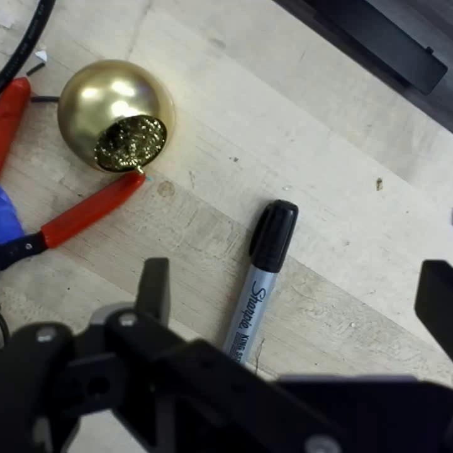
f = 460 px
> If one sentence says the glossy gold domed tip cleaner is not left of centre and another says the glossy gold domed tip cleaner is not right of centre, which sentence is correct, the first or the second?
[A] the first [B] the second
B
> Does moving the glossy gold domed tip cleaner to the image centre require increasing its x-coordinate?
[A] yes [B] no
A
